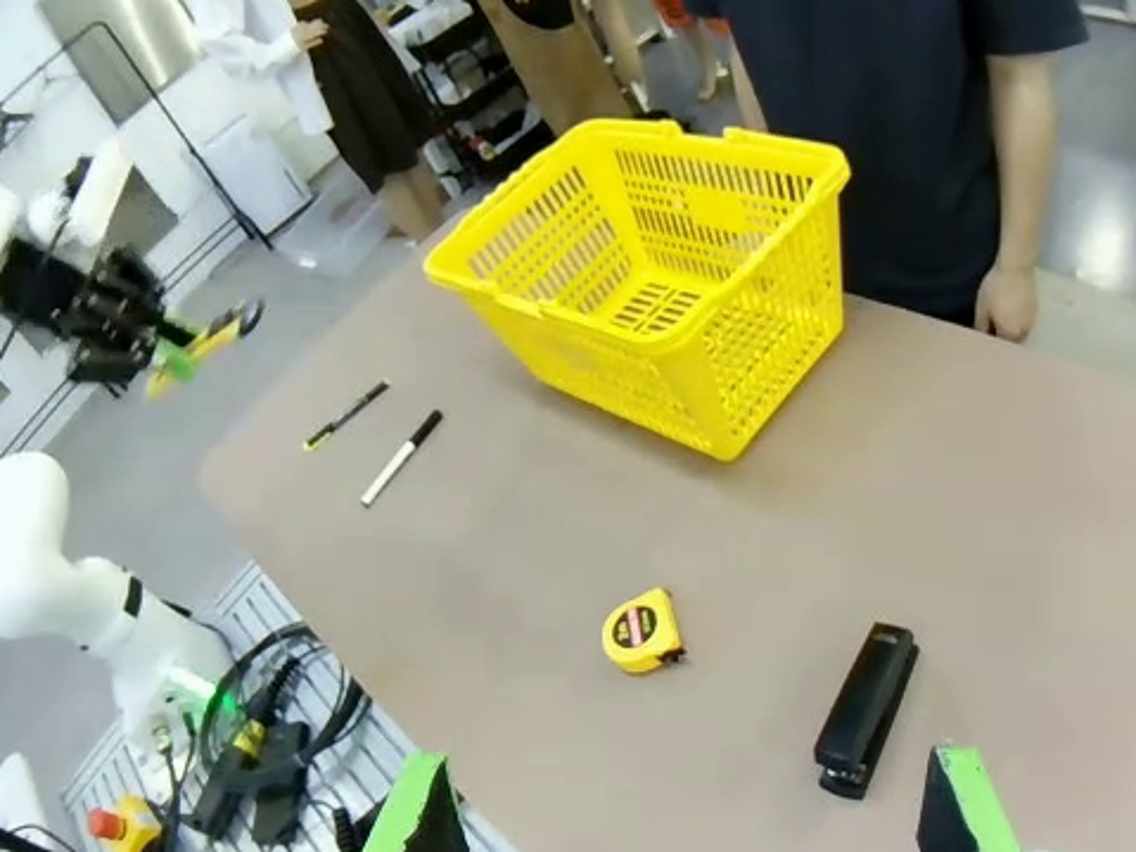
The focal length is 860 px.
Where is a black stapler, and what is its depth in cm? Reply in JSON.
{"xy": [854, 734], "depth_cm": 53.9}
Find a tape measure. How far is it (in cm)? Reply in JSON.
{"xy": [643, 639], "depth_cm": 65.7}
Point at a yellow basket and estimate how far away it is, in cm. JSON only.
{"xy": [655, 264], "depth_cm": 94.7}
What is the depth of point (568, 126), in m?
2.266
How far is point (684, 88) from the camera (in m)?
3.253
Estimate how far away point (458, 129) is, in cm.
314.4
